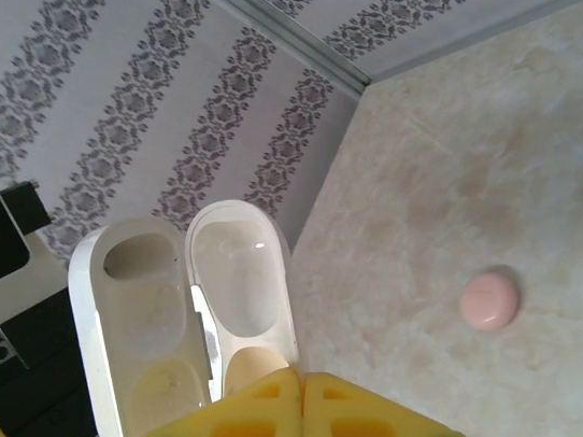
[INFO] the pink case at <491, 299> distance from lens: 0.336 m
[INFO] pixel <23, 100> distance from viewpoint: 0.643 m
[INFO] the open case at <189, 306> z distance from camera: 0.098 m
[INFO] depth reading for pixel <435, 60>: 0.615 m
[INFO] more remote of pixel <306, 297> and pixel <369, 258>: pixel <306, 297>
